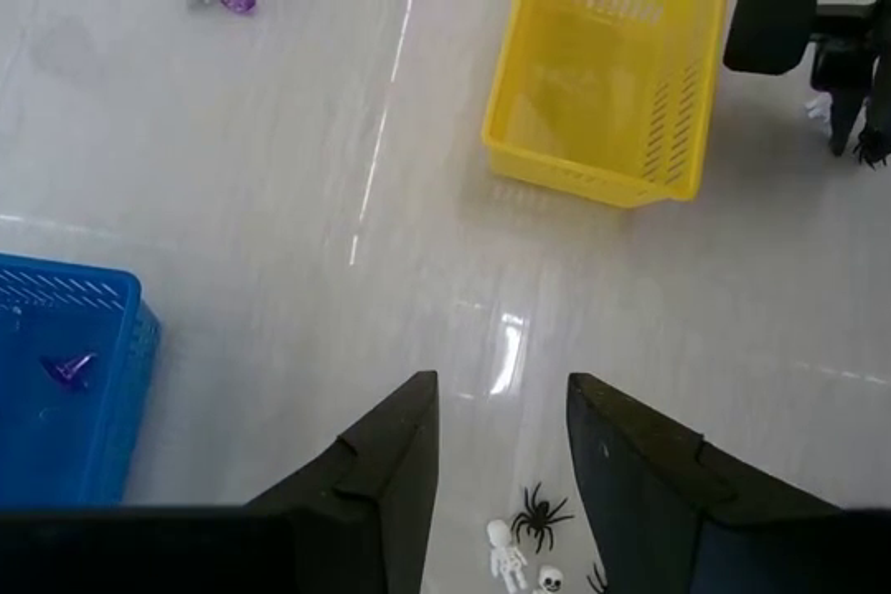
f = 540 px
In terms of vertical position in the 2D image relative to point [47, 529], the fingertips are further up.
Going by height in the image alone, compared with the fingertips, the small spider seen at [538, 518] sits lower.
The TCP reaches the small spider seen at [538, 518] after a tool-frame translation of 1.3 inches right, 5.9 inches down and 5.2 inches forward.
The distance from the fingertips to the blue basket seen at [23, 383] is 11.0 inches.
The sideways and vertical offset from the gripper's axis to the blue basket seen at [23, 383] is 9.0 inches left and 2.9 inches down.
